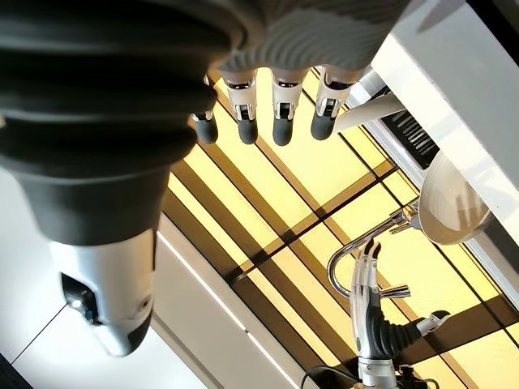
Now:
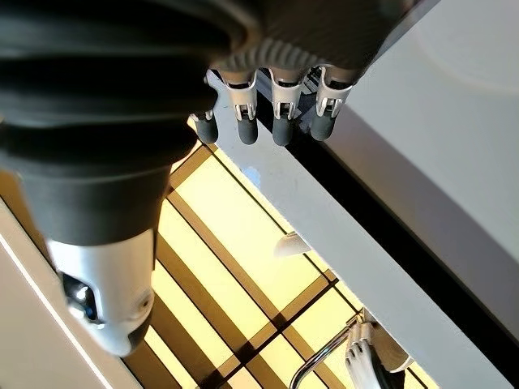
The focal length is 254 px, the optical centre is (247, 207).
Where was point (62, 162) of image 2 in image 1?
on the gripper
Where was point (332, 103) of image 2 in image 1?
on the gripper
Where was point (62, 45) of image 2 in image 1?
on the gripper
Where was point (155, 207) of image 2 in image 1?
on the gripper
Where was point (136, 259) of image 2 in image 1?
on the gripper
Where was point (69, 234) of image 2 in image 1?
on the gripper
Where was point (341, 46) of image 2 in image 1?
on the gripper
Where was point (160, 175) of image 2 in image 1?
on the gripper
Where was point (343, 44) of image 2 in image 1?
on the gripper
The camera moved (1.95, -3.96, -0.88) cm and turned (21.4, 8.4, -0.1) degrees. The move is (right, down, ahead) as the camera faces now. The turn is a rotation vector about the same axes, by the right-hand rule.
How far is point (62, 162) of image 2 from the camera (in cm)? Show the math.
Same point in image 1: it moves with the camera, so can't triangulate
Depth by eye ≈ 4.7 cm
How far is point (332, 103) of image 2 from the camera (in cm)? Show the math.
Same point in image 1: it moves with the camera, so can't triangulate
Depth by eye ≈ 13.0 cm
